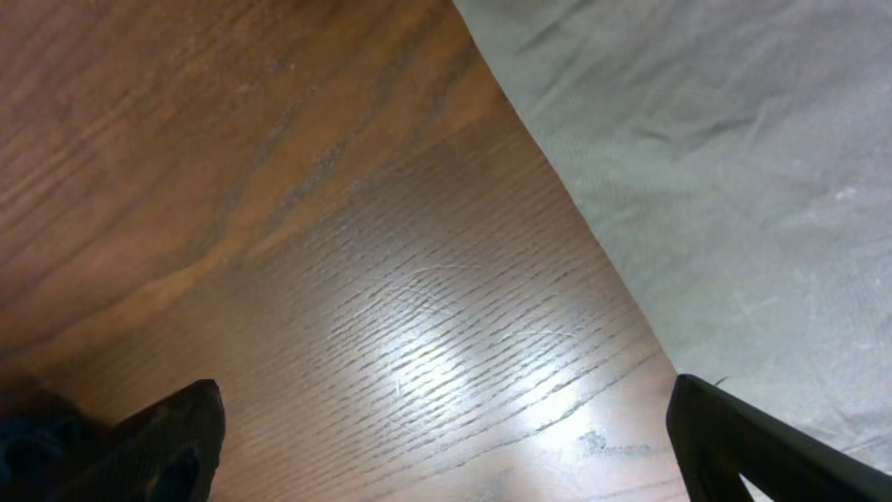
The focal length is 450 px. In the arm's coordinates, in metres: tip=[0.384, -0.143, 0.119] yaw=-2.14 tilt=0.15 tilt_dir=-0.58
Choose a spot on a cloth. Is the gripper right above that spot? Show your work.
Cloth: pixel (704, 105)
Spot straight below the gripper: (443, 248)
Offset right in the image ≈ 0.112 m
Offset up in the image ≈ 0.066 m
Image right, in the arm's axes = (cos(yaw), sin(yaw)) = (cos(-2.14), sin(-2.14)) = (-0.539, -0.842)
Image up, in the arm's axes = (-sin(yaw), cos(yaw)) = (0.842, -0.539)
Move = offset right · image right + offset up · image up = 0.112 · (-0.539, -0.842) + 0.066 · (0.842, -0.539) = (-0.005, -0.130) m
Target = tip + move = (0.384, -0.143) + (-0.005, -0.130) = (0.379, -0.273) m
Distance to move = √((-0.005)² + (-0.130)²) = 0.130 m
Lined up (within 0.02 m)? 0.130 ≥ 0.02, so no
